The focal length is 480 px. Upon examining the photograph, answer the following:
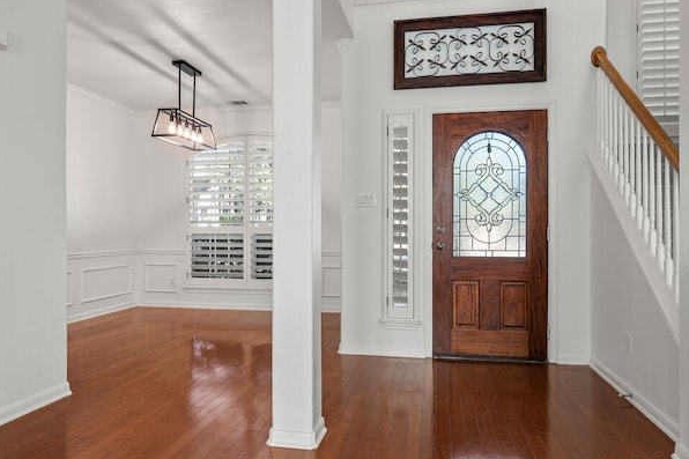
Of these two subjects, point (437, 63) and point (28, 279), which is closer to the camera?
point (28, 279)

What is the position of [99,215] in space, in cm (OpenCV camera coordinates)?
(-324, -18, 639)

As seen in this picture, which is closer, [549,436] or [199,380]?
[549,436]

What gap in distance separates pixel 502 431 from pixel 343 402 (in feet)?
3.19

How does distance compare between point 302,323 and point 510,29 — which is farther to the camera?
point 510,29

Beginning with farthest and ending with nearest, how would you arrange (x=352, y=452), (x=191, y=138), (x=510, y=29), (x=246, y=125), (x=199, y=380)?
(x=246, y=125) > (x=191, y=138) > (x=510, y=29) > (x=199, y=380) > (x=352, y=452)

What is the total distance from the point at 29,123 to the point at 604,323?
4214 millimetres

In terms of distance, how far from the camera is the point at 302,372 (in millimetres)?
2484

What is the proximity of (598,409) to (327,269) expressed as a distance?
4.14m

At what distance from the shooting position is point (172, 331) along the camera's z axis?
17.5ft

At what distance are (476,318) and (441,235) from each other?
2.54 ft

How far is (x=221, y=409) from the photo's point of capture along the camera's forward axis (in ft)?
9.67

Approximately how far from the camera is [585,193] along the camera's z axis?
4017 millimetres

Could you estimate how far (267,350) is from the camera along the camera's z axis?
442cm

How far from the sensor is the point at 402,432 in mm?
2611

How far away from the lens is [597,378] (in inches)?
142

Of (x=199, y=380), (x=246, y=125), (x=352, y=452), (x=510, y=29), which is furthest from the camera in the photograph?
(x=246, y=125)

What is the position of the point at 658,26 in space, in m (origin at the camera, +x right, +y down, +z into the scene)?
(2.54, -1.65, 3.97)

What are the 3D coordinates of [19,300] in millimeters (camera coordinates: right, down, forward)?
(-1973, 428, 2914)

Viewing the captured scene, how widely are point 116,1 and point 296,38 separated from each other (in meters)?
2.05

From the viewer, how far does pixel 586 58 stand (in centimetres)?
403

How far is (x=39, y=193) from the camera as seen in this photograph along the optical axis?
309 centimetres

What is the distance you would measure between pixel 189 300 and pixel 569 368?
511 cm
